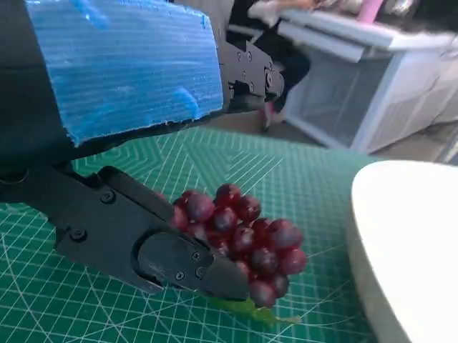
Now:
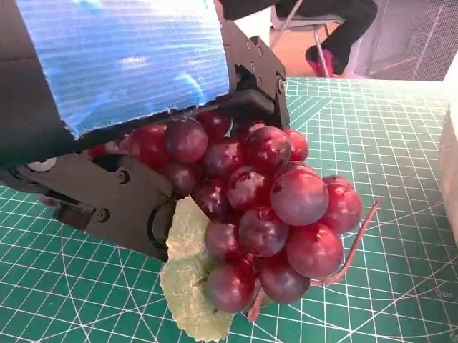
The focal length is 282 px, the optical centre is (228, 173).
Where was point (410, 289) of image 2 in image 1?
[326, 297]
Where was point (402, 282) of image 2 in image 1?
[322, 293]
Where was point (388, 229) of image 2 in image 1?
[315, 259]
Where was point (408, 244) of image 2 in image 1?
[327, 268]
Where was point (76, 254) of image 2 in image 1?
[100, 275]
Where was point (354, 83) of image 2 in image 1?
[295, 145]
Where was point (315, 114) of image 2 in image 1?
[268, 170]
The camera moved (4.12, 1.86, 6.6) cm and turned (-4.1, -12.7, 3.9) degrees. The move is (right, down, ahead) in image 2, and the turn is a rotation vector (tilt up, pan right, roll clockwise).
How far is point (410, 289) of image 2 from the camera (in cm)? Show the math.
Match in image 1: (326, 297)
Lens distortion: small
Without the rotation = (326, 297) rotated by (4.1, 12.7, -3.9) degrees = (408, 276)
Parallax in y = 276 − 289 = -13 px
Pixels from centre = 276 − 173 = 103 px
Depth = (focal length × move down − pixels from centre × move ahead) / parallax = (282 × 1.86 − 103 × 6.6) / (-13) = (524.52 − 679.8) / (-13) = -155.28 / (-13) = 11.9 cm
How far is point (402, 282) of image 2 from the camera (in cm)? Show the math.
Match in image 1: (322, 293)
Lens distortion: small
Without the rotation = (322, 293) rotated by (4.1, 12.7, -3.9) degrees = (403, 272)
Parallax in y = 272 − 282 = -10 px
Pixels from centre = 272 − 173 = 99 px
Depth = (focal length × move down − pixels from centre × move ahead) / parallax = (282 × 1.86 − 99 × 6.6) / (-10) = (524.52 − 653.4) / (-10) = -128.88 / (-10) = 12.9 cm
